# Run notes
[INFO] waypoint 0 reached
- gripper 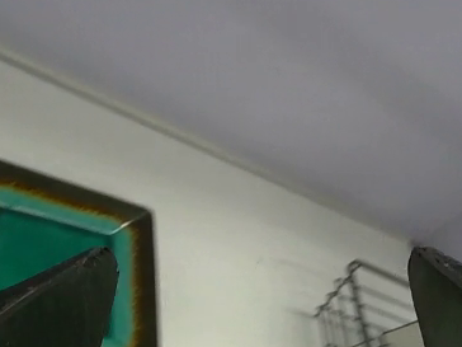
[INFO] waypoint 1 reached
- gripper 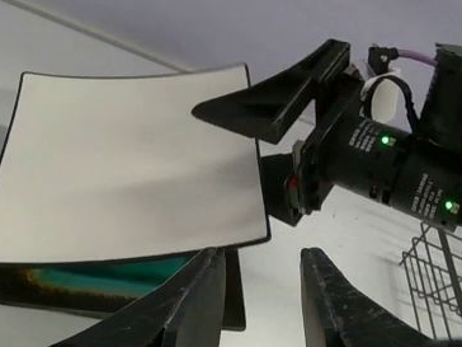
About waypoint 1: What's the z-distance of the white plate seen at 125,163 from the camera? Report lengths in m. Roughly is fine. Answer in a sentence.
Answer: The depth at the white plate seen at 125,163 is 0.41 m.
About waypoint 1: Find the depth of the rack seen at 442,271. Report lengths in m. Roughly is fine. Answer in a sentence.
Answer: The rack seen at 442,271 has a depth from the camera of 0.71 m.
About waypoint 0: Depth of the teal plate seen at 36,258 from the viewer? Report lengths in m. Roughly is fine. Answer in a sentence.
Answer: The distance from the camera to the teal plate seen at 36,258 comes out to 0.47 m.
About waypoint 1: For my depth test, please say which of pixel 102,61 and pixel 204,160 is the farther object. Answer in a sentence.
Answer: Between pixel 102,61 and pixel 204,160, the one lying at greater depth is pixel 102,61.
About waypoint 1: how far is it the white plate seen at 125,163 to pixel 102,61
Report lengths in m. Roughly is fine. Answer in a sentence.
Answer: As the crow flies, the white plate seen at 125,163 to pixel 102,61 is 0.28 m.
